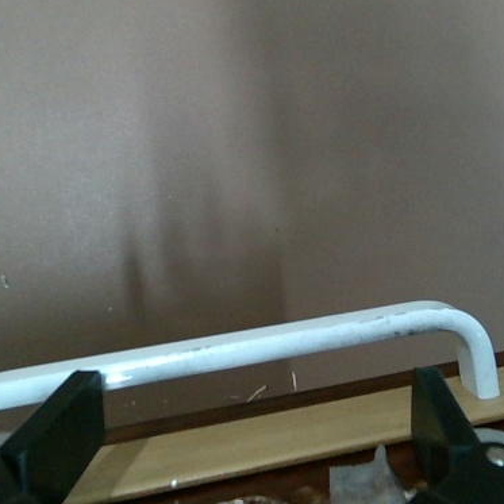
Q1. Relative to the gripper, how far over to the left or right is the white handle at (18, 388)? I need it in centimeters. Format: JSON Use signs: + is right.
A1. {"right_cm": -6.5}

